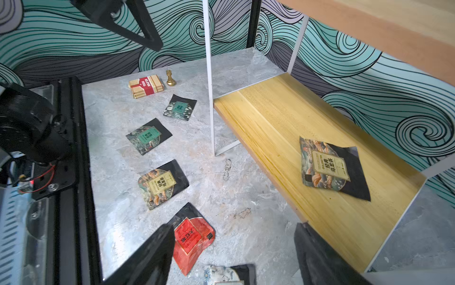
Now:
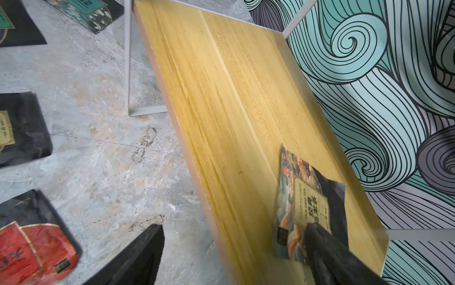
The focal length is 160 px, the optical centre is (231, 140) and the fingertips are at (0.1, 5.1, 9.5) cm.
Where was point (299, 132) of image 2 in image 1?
[313, 126]
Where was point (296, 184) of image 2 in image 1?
[313, 154]
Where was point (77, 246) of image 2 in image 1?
[213, 227]
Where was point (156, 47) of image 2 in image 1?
[227, 117]
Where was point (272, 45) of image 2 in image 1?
[281, 84]
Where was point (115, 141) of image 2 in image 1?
[212, 172]
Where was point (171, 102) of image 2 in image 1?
[239, 135]
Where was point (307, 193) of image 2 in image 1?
[324, 157]
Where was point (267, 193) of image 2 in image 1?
[295, 161]
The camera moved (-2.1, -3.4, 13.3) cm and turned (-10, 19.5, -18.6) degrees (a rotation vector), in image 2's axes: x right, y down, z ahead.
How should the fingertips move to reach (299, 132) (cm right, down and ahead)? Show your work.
Same point in image 1: (313, 126)
Lens distortion: small
With the camera's turn undone = (313, 126) rotated by (10, -19.5, 18.6) degrees = (258, 117)
Shift in x = 258 - 299 = -41 px
Pixels from centre = 258 - 231 = 27 px
Depth = (focal length × move right - pixels from centre × move ahead) / shift = (160 × (-2.1) - 27 × 13.3) / (-41) = (-336 - 359.1) / (-41) = -695.1 / (-41) = 17.0 cm
Right of the camera = (x - centre x) × depth / focal length = (299 - 231) × 17.0 / 160 = 7.2 cm
Down from the camera = (y - centre y) × depth / focal length = (132 - 140) × 17.0 / 160 = -0.8 cm
From the fingertips = (right, down, depth) - fingertips = (7.2, -0.8, 17.0) - (0.1, 5.1, 9.5) = (7.1, -5.9, 7.5) cm
Between the fingers? no
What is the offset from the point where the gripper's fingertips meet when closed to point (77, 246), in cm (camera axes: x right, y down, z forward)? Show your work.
Same point in image 1: (213, 227)
Lens distortion: small
With the camera's turn undone = (213, 227) rotated by (10, -19.5, 18.6) degrees = (133, 183)
Shift in y = 183 - 246 = -63 px
Pixels from centre = 183 - 140 = 43 px
Depth = (focal length × move down - pixels from centre × move ahead) / shift = (160 × (-3.4) - 43 × 13.3) / (-63) = (-544 - 571.9) / (-63) = -1115.9 / (-63) = 17.7 cm
Right of the camera ≈ -17.1 cm
Down from the camera ≈ 10.9 cm
From the fingertips = (right, down, depth) - fingertips = (-17.1, 10.9, 17.7) - (0.1, 5.1, 9.5) = (-17.2, 5.8, 8.2) cm
Between the fingers? no
